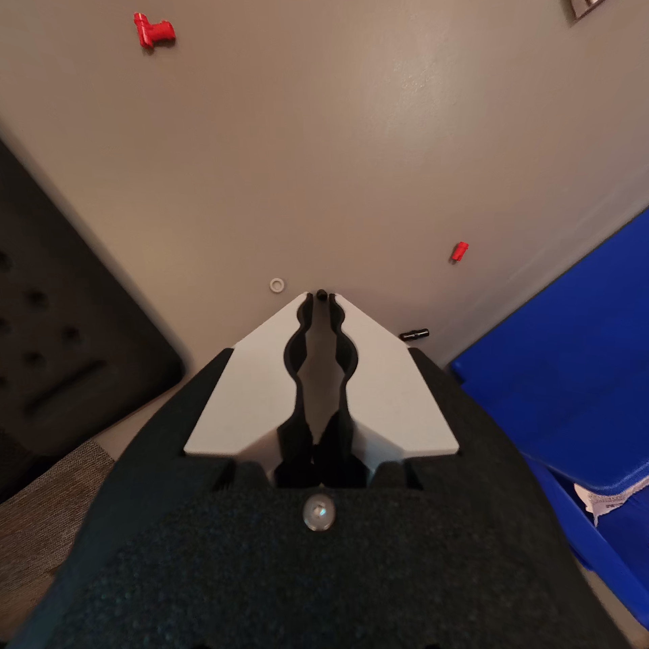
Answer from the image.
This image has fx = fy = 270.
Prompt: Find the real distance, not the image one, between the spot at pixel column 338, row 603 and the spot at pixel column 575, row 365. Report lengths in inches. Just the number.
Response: 4.8

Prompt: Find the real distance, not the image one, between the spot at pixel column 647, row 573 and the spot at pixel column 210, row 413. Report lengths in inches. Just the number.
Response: 11.6

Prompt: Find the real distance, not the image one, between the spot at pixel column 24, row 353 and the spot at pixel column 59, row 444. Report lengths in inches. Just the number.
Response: 2.1

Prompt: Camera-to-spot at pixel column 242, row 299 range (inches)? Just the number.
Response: 6.1

